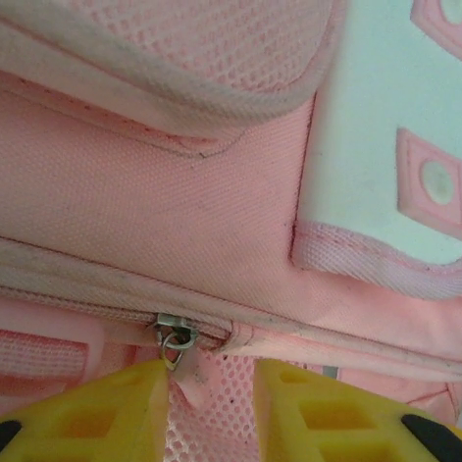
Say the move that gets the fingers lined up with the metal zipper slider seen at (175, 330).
left: 8 millimeters; up: 13 millimeters
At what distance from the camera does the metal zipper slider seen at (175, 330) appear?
roughly 90 millimeters
